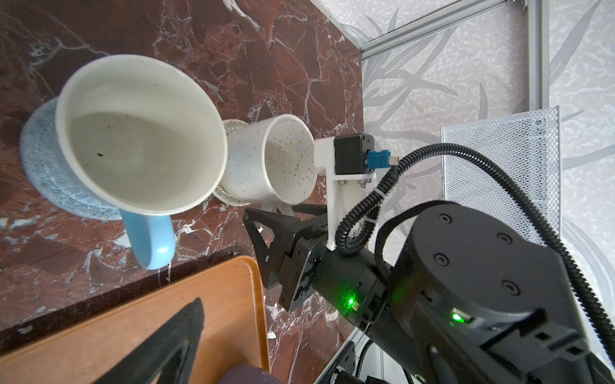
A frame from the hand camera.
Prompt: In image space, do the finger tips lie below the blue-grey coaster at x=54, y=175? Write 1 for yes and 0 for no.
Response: 1.

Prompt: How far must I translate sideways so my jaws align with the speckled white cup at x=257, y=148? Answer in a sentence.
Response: The horizontal offset in the image from the tool tip to the speckled white cup at x=257, y=148 is 1.7 inches left.

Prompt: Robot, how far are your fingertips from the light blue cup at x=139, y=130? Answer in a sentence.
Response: The gap from the gripper tips to the light blue cup at x=139, y=130 is around 8.4 inches.

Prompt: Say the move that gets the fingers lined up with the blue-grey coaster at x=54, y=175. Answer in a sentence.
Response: Along its own axes, the gripper should go toward the blue-grey coaster at x=54, y=175 by 7.3 inches left and 1.0 inches up.

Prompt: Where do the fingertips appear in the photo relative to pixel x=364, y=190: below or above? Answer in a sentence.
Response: The fingertips appear below pixel x=364, y=190 in the photo.

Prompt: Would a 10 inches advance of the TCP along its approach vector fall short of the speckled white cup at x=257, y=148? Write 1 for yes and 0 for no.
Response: 0

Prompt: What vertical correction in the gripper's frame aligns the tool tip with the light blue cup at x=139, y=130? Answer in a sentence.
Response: In the tool frame, the vertical correction needed to align with the light blue cup at x=139, y=130 is 1.8 inches up.

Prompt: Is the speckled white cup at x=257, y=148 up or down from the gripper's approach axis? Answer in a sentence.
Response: In the tool frame, the vertical direction toward the speckled white cup at x=257, y=148 is up.

